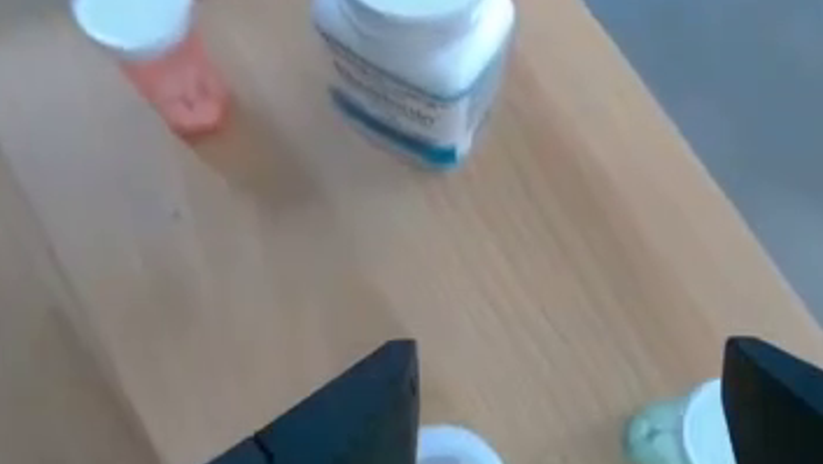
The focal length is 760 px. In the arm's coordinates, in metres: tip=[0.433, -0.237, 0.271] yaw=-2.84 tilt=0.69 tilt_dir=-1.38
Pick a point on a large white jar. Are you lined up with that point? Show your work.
Large white jar: at (416, 15)
Going straight down, the gripper lands at: (509, 437)
Gap right in the image ≈ -0.030 m
Gap up in the image ≈ 0.087 m
Image right, in the arm's axes = (cos(yaw), sin(yaw)) = (cos(-2.84), sin(-2.84)) = (-0.955, -0.297)
Image up, in the arm's axes = (-sin(yaw), cos(yaw)) = (0.297, -0.955)
Move = gap right · image right + gap up · image up = -0.030 · (-0.955, -0.297) + 0.087 · (0.297, -0.955) = (0.054, -0.074) m
New position = tip + move = (0.433, -0.237) + (0.054, -0.074) = (0.487, -0.311) m
Length of the move = √(0.054² + (-0.074)²) = 0.092 m
Lined up (within 0.02 m)? 0.092 ≥ 0.02, so no
